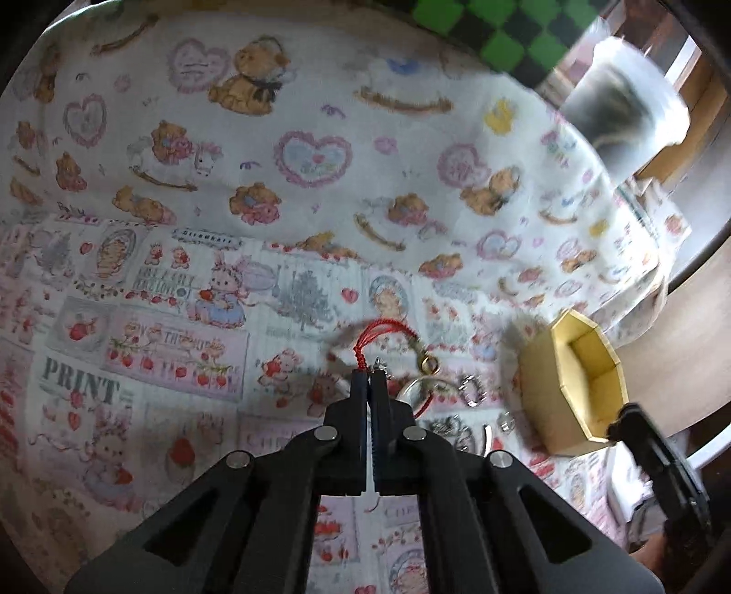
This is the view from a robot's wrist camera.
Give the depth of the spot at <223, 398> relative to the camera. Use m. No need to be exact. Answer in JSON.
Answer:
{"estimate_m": 0.11}
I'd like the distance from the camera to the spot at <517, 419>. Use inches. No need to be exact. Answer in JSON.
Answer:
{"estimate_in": 7}
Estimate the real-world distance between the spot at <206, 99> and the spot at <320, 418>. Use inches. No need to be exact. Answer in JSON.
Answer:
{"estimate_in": 6}
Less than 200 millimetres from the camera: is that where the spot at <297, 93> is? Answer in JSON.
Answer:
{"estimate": true}
